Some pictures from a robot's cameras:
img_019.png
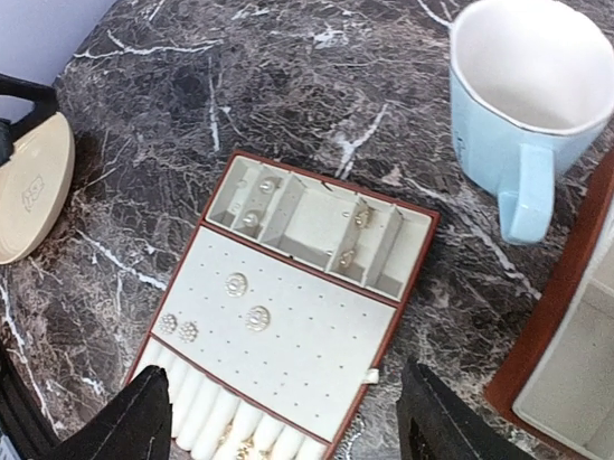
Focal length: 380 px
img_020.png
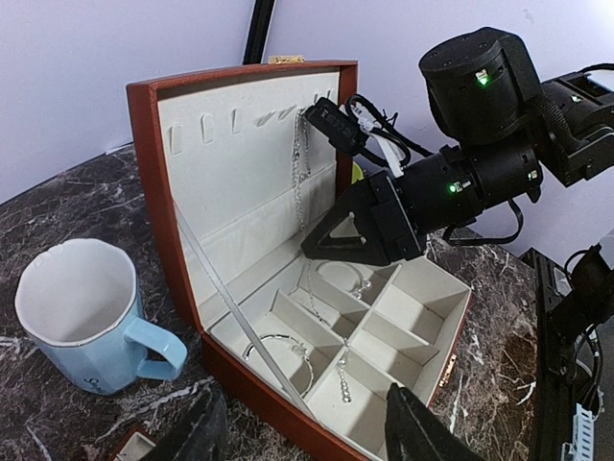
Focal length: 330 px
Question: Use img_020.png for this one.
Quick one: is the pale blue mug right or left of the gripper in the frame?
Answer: left

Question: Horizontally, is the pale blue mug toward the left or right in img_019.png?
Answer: right

